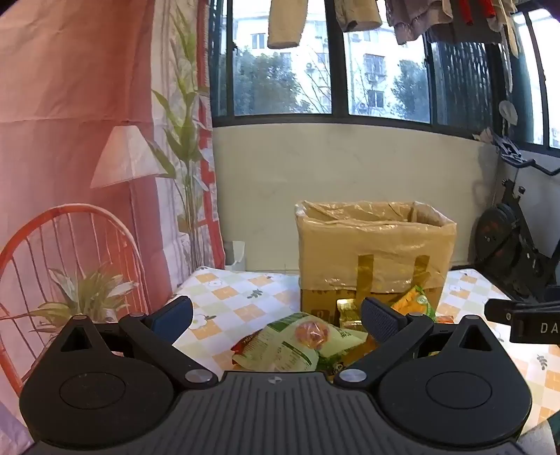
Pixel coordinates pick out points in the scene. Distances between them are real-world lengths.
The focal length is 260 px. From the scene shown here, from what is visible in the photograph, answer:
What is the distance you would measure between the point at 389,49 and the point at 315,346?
196.6cm

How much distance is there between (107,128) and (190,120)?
1.241 ft

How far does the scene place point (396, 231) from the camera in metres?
0.423

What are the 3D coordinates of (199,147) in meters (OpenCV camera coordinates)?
(-0.257, -0.308, 0.820)

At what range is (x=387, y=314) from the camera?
0.107 metres

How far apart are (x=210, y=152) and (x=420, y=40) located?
1.807m

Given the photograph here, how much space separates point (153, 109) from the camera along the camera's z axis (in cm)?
53.8

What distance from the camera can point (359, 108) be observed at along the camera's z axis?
5.114 feet

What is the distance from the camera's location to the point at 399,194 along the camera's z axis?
1598 millimetres

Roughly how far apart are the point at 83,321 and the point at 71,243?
0.374m

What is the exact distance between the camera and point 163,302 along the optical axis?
25.56 inches

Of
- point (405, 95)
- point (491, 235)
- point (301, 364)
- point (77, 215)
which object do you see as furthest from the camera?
point (405, 95)

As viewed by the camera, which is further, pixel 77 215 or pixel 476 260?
pixel 476 260

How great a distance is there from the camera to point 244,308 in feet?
1.935

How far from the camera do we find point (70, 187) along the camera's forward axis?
32.8 cm

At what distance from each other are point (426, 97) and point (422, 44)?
444mm

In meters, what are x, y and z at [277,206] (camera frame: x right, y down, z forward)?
(0.009, -0.204, 1.657)

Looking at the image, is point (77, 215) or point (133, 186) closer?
point (77, 215)

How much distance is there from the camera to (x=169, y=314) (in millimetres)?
110

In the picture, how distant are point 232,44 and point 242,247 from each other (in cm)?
138.9

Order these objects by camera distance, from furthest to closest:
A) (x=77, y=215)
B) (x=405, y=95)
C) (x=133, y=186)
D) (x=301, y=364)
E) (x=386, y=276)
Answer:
(x=405, y=95) → (x=133, y=186) → (x=386, y=276) → (x=77, y=215) → (x=301, y=364)

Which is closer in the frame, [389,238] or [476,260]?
[389,238]

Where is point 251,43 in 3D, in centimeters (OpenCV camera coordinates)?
(-16.6, -133.9, 142.7)
